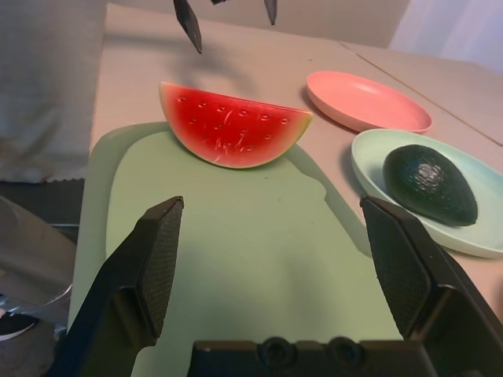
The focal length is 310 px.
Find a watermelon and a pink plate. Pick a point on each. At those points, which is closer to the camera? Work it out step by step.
Watermelon: pixel (233, 133), depth ≈ 27.6 cm
Pink plate: pixel (355, 101), depth ≈ 49.4 cm
Comparison: 27.6 < 49.4
Closer to the camera: watermelon
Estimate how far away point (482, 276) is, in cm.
25.3
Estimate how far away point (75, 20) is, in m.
0.862
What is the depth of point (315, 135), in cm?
38.9
